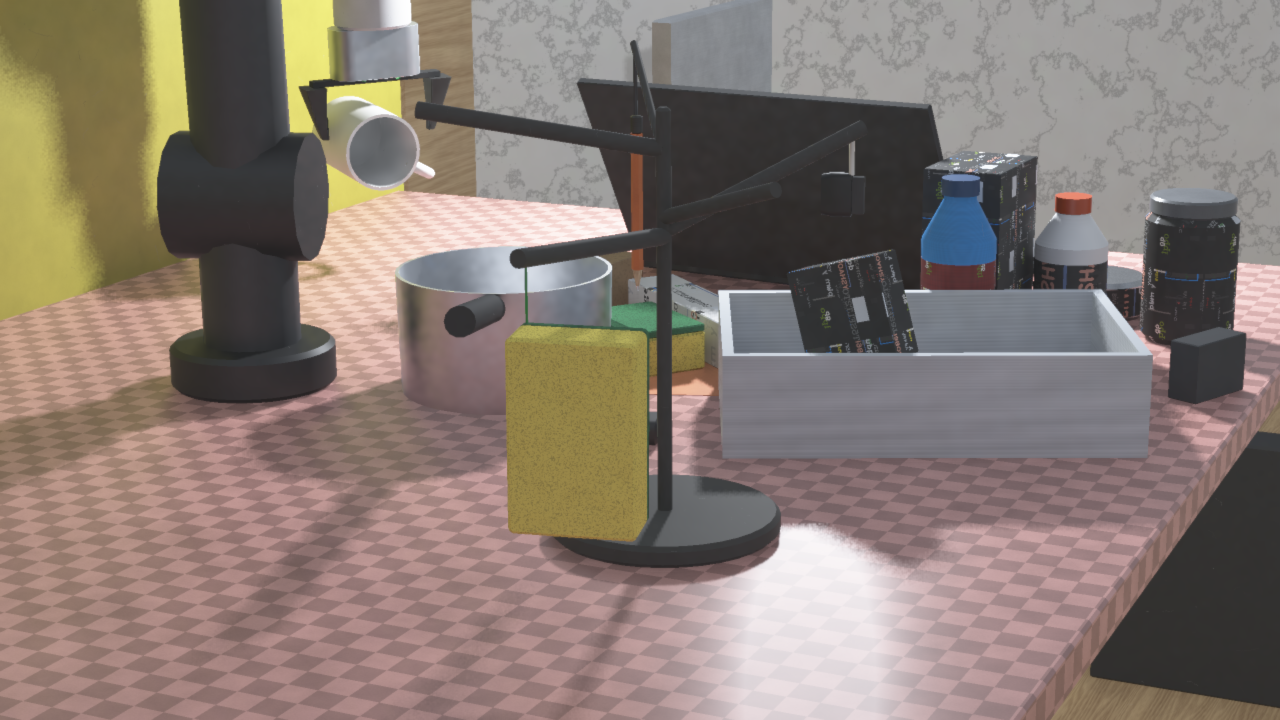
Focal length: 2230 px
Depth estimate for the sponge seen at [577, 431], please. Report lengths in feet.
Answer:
roughly 4.0 feet
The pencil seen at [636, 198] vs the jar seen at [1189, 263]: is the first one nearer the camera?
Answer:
yes
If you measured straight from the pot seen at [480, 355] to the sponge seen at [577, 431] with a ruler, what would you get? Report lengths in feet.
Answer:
roughly 1.5 feet
